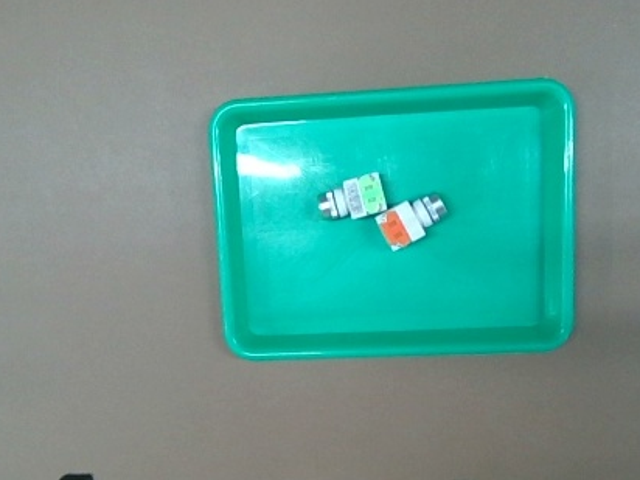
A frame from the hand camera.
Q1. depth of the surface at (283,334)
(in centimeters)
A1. approximately 61.1 cm

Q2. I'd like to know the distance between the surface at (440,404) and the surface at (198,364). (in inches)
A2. approximately 10.0 in

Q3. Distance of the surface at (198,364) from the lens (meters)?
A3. approximately 0.620 m

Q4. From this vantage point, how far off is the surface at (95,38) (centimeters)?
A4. approximately 60.3 cm

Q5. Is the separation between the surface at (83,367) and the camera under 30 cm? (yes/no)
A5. no

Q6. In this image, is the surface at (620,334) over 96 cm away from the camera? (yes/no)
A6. no

